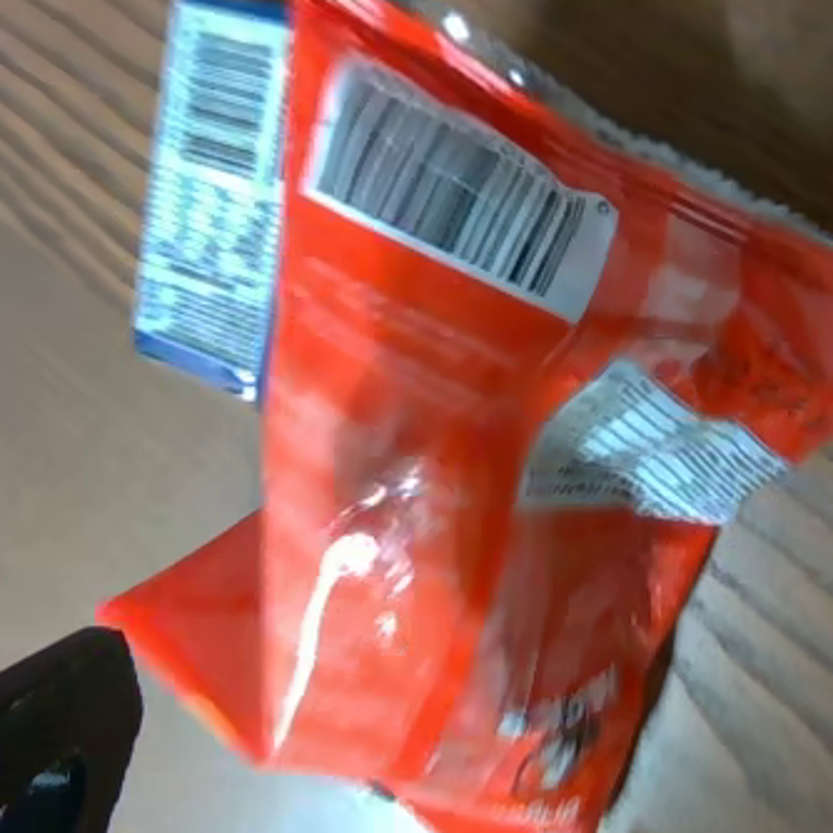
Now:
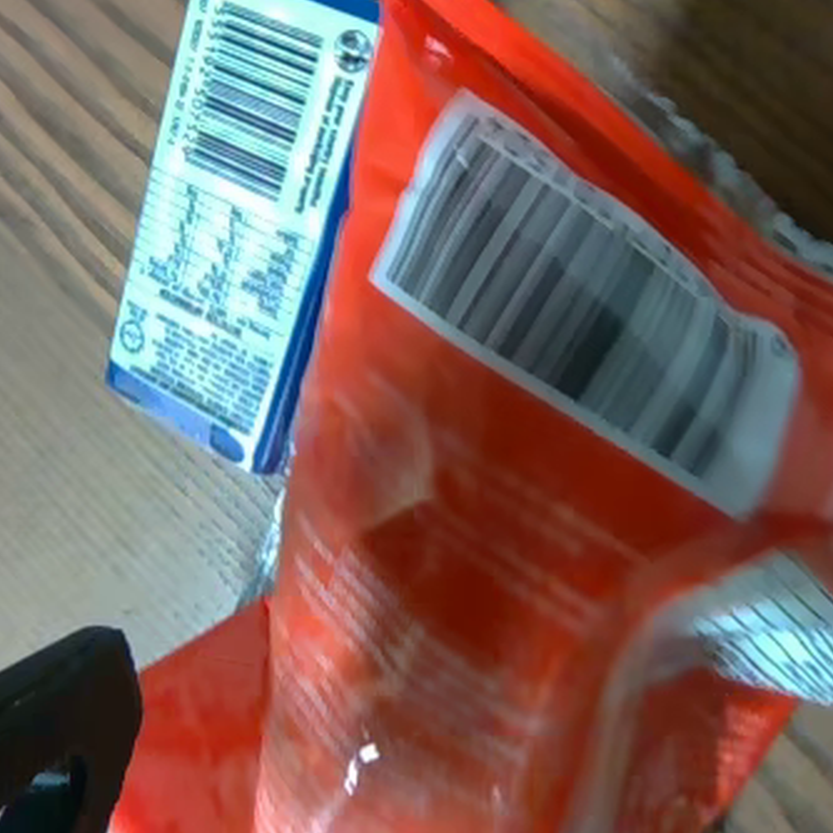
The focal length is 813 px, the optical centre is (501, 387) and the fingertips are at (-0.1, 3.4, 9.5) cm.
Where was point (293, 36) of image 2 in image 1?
[251, 51]
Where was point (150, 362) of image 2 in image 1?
[168, 325]
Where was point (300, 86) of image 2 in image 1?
[260, 88]
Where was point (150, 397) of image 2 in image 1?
[171, 354]
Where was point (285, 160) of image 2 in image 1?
[255, 147]
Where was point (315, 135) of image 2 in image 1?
[276, 125]
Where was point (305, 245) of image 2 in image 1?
[276, 210]
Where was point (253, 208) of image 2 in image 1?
[235, 187]
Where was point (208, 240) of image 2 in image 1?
[203, 218]
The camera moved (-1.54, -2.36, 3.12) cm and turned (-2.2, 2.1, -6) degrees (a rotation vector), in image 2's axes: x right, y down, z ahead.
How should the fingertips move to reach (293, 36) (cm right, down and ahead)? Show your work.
In image 1: (251, 51)
Lens distortion: small
Without the rotation = (251, 51) rotated by (2.2, -2.1, 6) degrees = (253, -17)
Parallax in y = -17 − 36 = -53 px
Pixels from centre = -17 − 387 = -404 px
Depth = (focal length × move down − pixels from centre × move ahead) ÷ parallax = (813 × (-2.36) − (-404) × 3.12) ÷ (-53) = (-1918.68 − (-1260.48)) ÷ (-53) = -658.2 ÷ (-53) = 12.4 cm
Right of the camera = (x − centre x) × depth ÷ focal length = (293 − 501) × 12.4 ÷ 813 = -3.2 cm
Down from the camera = (y − centre y) × depth ÷ focal length = (36 − 387) × 12.4 ÷ 813 = -5.4 cm
Offset = (right, down, depth) − fingertips = (-3.2, -5.4, 12.4) − (-0.1, 3.4, 9.5) = (-3.1, -8.8, 2.9) cm
Between the fingers? no
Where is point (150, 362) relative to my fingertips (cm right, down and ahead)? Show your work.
In image 1: (168, 325)
Lens distortion: small
Without the rotation = (168, 325) rotated by (2.2, -2.1, 6) degrees = (141, 255)
Parallax in y = 255 − 362 = -107 px
Pixels from centre = 255 − 387 = -132 px
Depth = (focal length × move down − pixels from centre × move ahead) ÷ parallax = (813 × (-2.36) − (-132) × 3.12) ÷ (-107) = (-1918.68 − (-411.84)) ÷ (-107) = -1506.84 ÷ (-107) = 14.1 cm
Right of the camera = (x − centre x) × depth ÷ focal length = (150 − 501) × 14.1 ÷ 813 = -6.1 cm
Down from the camera = (y − centre y) × depth ÷ focal length = (362 − 387) × 14.1 ÷ 813 = -0.4 cm
Offset = (right, down, depth) − fingertips = (-6.1, -0.4, 14.1) − (-0.1, 3.4, 9.5) = (-6.0, -3.8, 4.6) cm
Between the fingers? no
